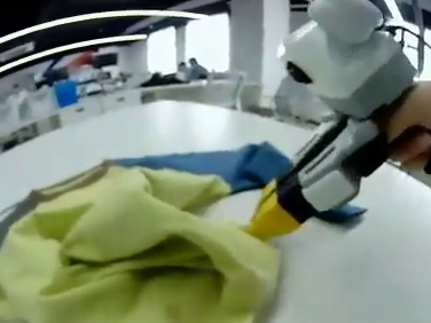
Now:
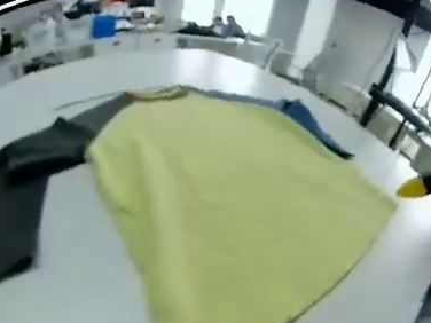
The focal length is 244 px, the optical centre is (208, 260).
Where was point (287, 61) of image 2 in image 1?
[256, 92]
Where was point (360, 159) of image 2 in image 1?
[378, 212]
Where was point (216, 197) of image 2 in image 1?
out of view
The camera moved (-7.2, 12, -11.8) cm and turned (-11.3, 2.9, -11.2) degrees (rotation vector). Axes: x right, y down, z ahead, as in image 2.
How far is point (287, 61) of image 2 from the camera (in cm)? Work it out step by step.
In image 1: (256, 92)
Lens distortion: too large to triangulate
Estimated depth ~ 249.4 cm
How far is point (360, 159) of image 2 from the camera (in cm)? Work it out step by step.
In image 1: (378, 212)
Lens distortion: too large to triangulate
Estimated depth ~ 36.1 cm
